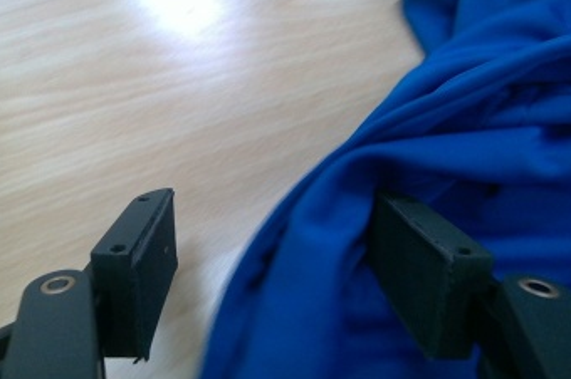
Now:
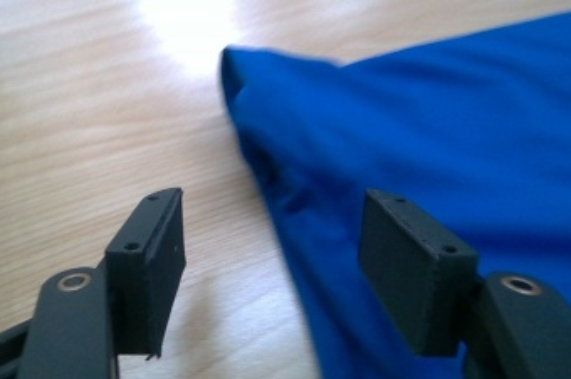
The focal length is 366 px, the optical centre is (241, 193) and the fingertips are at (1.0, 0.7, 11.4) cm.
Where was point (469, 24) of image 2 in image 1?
out of view
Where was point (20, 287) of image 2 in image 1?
out of view
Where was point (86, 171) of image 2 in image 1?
[7, 144]
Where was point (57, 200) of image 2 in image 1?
out of view
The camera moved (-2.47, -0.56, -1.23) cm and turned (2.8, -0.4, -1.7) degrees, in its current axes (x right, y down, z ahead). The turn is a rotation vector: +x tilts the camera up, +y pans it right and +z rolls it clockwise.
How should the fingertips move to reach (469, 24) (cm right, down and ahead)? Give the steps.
In image 1: out of view, so can't triangulate
Depth ≈ 19.9 cm
Right of the camera ≈ 12.5 cm
Down from the camera ≈ -9.3 cm
Offset = (right, down, depth) − fingertips = (12.5, -9.3, 19.9) − (1.0, 0.7, 11.4) = (11.5, -10.0, 8.5) cm
Between the fingers? no
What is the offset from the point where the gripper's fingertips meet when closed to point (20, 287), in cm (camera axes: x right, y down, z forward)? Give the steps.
In image 1: out of view, so can't triangulate
Depth ≈ 13.0 cm
Right of the camera = (x − centre x) × depth ÷ focal length = (20 − 241) × 13.0 ÷ 366 = -7.8 cm
Down from the camera = (y − centre y) × depth ÷ focal length = (287 − 193) × 13.0 ÷ 366 = 3.3 cm
Offset = (right, down, depth) − fingertips = (-7.8, 3.3, 13.0) − (1.0, 0.7, 11.4) = (-8.8, 2.6, 1.6) cm
Between the fingers? no
